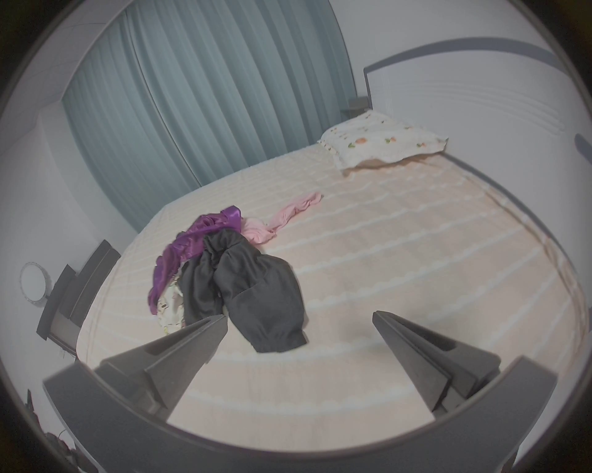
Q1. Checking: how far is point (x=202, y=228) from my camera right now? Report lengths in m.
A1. 0.369 metres.

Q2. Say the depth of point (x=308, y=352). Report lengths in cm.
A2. 20.4 centimetres.

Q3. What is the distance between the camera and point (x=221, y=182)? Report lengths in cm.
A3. 107.8 centimetres.

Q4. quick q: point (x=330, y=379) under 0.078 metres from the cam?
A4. No.

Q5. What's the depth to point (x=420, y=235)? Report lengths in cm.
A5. 27.8 centimetres.

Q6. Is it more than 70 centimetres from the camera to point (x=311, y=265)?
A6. No.

